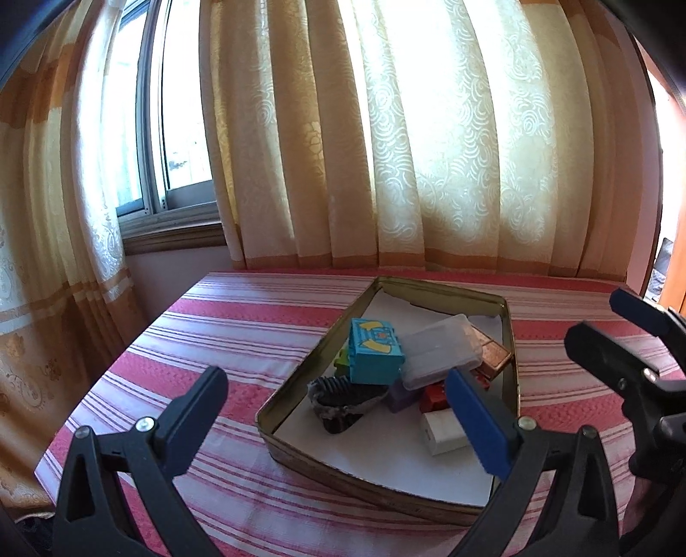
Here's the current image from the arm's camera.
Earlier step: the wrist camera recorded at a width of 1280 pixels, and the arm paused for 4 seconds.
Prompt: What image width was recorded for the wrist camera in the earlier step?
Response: The wrist camera recorded at a width of 1280 pixels.

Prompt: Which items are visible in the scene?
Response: Tray, teal box, clear plastic container, white block, striped cloth, curtains, window, gripper fingers

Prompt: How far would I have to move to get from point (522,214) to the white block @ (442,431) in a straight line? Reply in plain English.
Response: roughly 18.2 inches

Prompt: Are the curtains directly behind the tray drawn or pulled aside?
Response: The curtains directly behind the tray are drawn.

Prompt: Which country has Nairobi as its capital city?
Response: Nairobi is the capital city of Kenya.

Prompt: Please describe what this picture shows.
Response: A tray with a white base, holding a pile of small objects including a teal box and a clear plastic container, rests on a red and white striped cloth in front of curtained windows, with dark gripper fingers in the foreground.

